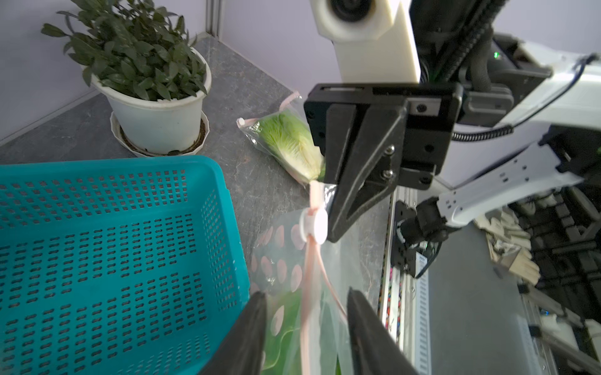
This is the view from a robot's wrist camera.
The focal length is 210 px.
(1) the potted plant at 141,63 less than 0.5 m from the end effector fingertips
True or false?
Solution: true
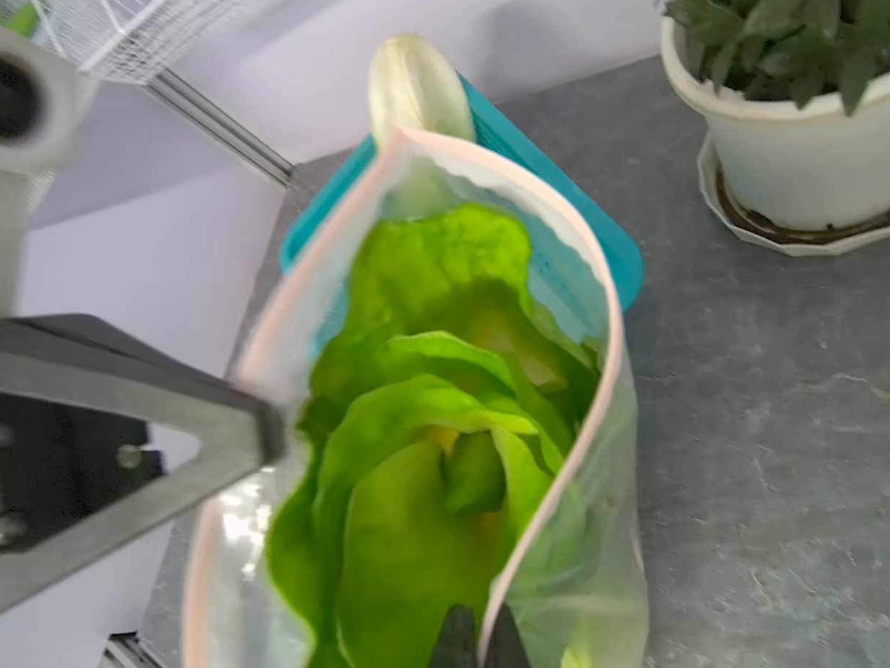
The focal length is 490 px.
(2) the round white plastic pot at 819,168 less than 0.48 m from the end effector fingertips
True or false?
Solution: true
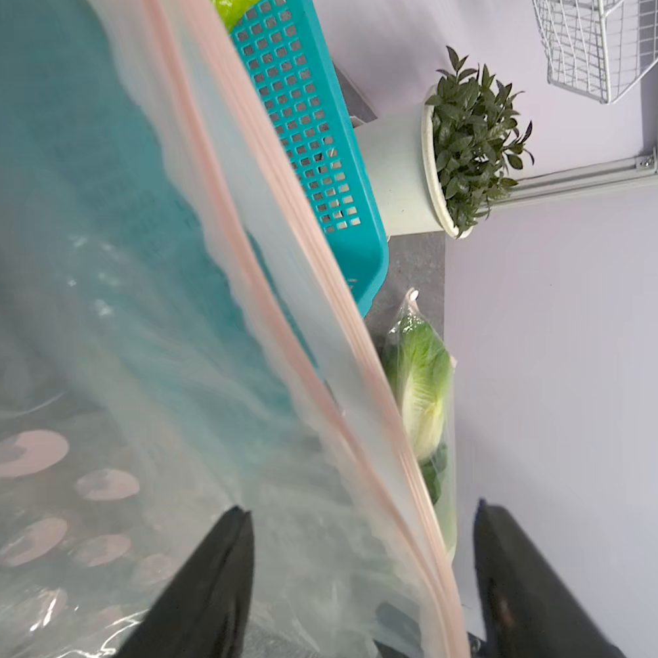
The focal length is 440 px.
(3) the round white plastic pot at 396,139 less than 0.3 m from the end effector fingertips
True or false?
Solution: false
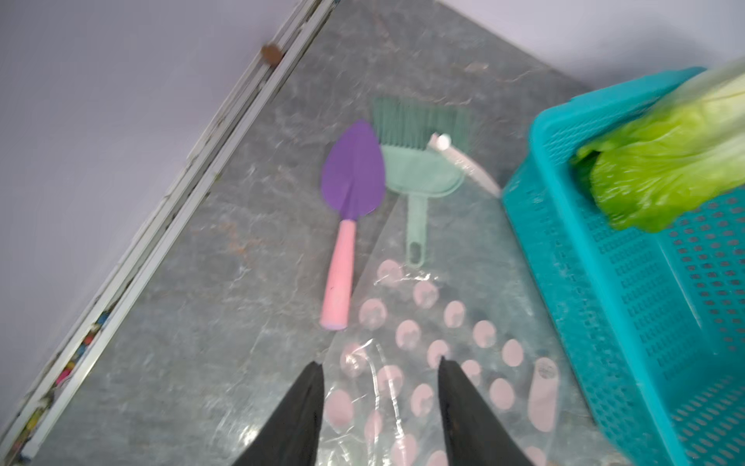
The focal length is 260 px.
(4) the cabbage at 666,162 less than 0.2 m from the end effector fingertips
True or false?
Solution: false
